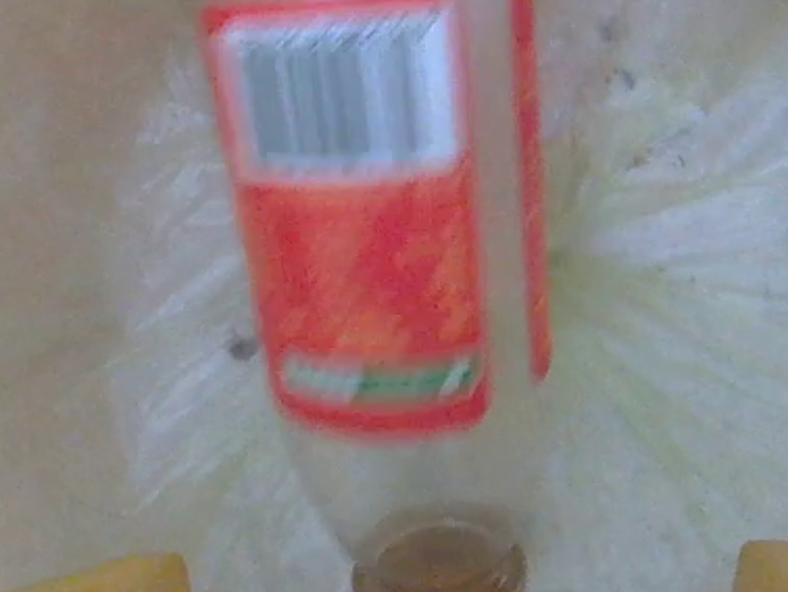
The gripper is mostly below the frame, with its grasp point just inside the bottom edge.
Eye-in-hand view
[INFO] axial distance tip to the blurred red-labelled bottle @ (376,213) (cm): 6
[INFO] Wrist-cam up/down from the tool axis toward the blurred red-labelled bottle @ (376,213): up
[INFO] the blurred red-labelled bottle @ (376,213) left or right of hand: left
